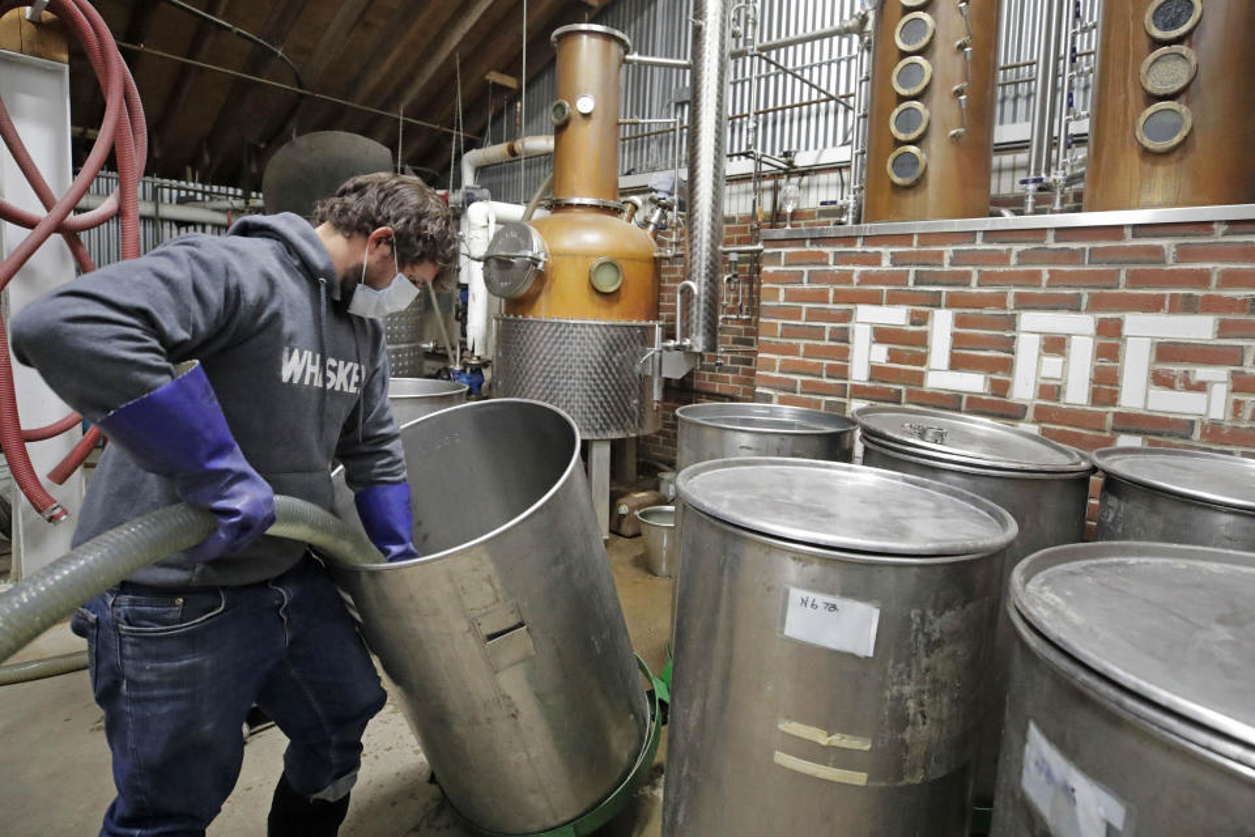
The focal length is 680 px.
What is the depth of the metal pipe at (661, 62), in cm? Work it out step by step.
Edges: (624, 57), (691, 66)
Physical span ~ 36.2 cm
Apparent span = sqrt((691 - 624)**2 + (66 - 57)**2) = 68 px
Depth = focal length * physical span / apparent span = 680 * 36.2 / 68 = 362.0 cm
